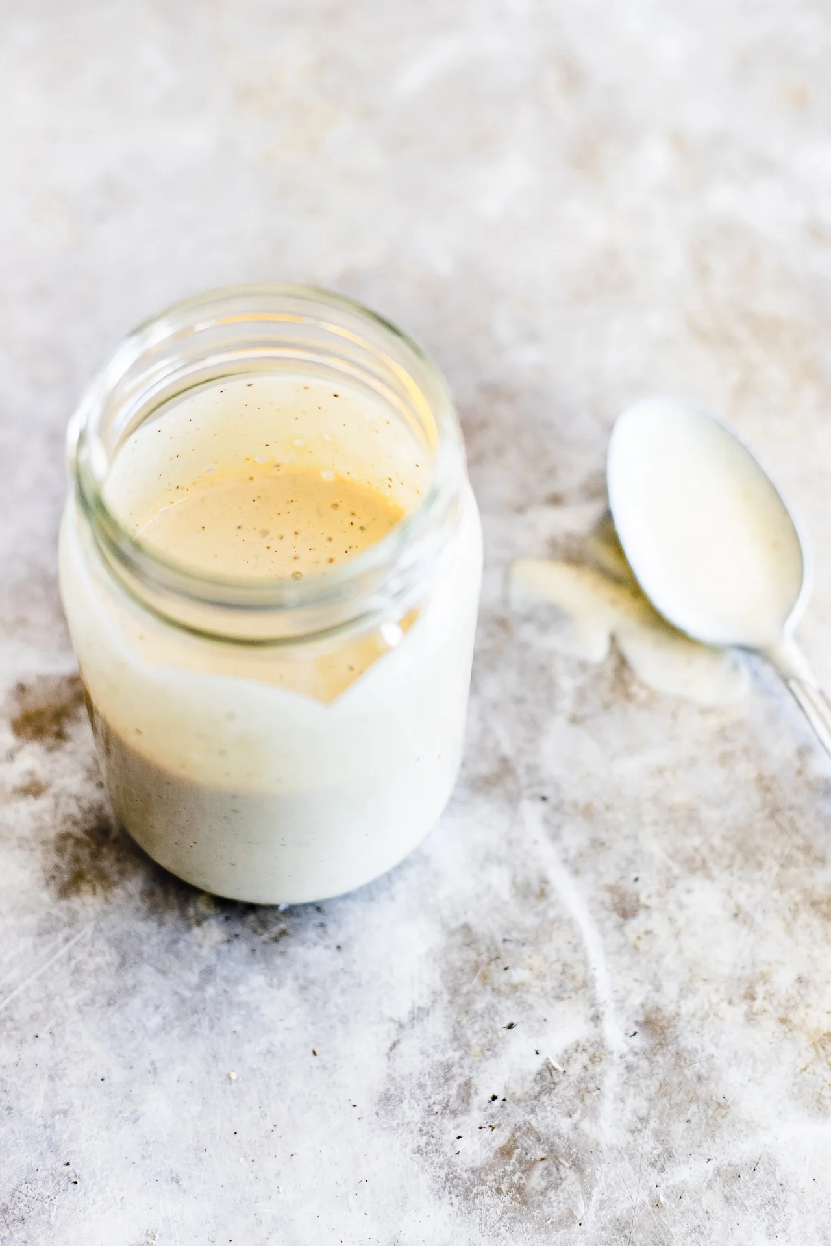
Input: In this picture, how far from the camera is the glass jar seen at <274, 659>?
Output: Close to 13.2 inches.
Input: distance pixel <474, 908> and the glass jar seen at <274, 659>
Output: roughly 4.1 inches
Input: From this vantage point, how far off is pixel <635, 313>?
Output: Estimated at 19.7 inches.
